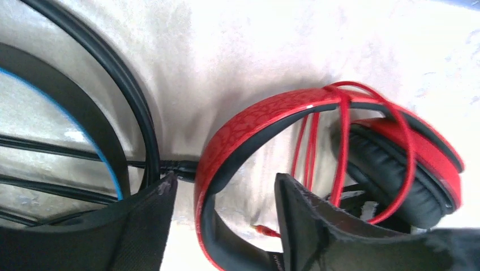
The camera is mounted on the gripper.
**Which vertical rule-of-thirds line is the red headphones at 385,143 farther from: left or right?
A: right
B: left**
B

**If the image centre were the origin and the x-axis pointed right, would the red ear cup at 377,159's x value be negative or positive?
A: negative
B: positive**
B

